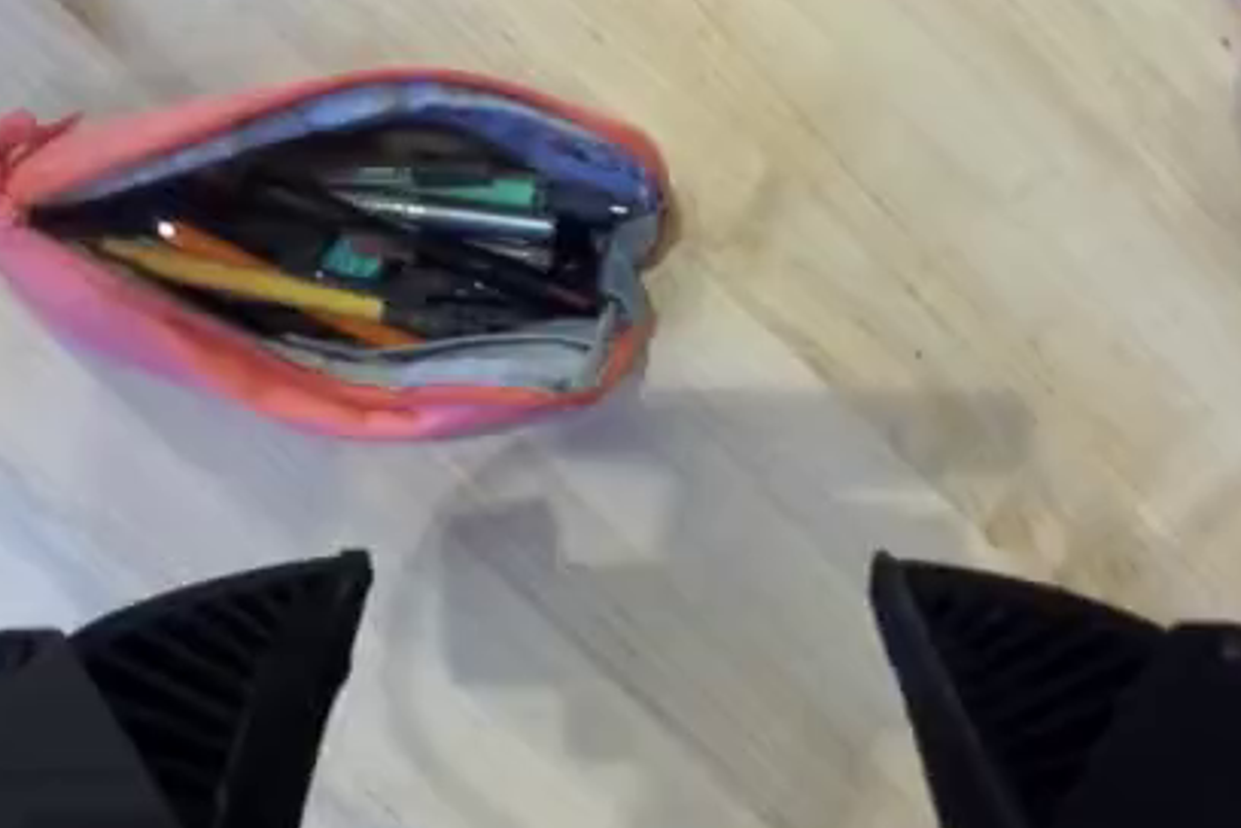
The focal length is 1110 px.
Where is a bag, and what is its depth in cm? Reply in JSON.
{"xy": [241, 238], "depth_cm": 37.0}
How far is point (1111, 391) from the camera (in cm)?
42.0
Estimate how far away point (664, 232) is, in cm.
41.2
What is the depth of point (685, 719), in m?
0.425
